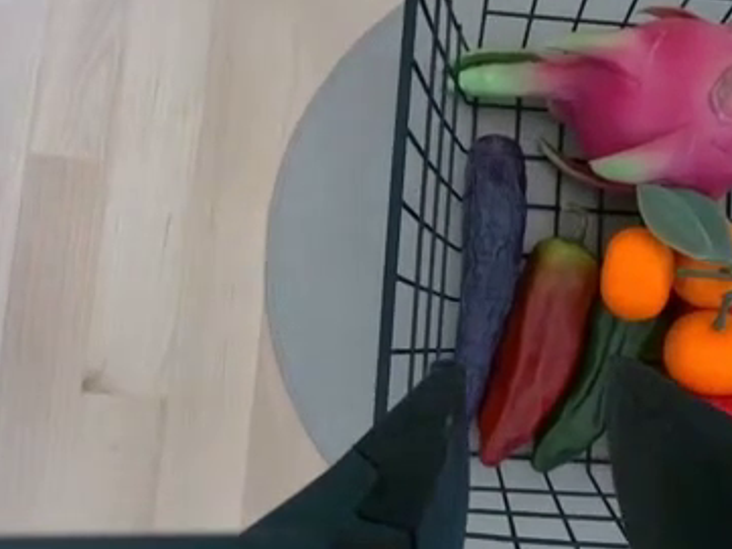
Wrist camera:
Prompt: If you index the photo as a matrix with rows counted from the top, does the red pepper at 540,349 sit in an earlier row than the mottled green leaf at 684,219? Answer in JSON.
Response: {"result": "no"}

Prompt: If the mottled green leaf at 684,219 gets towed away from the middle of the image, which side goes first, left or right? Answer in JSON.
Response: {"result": "right"}

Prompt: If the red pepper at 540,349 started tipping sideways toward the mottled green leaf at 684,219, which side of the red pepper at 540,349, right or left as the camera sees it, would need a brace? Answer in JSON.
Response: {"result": "right"}

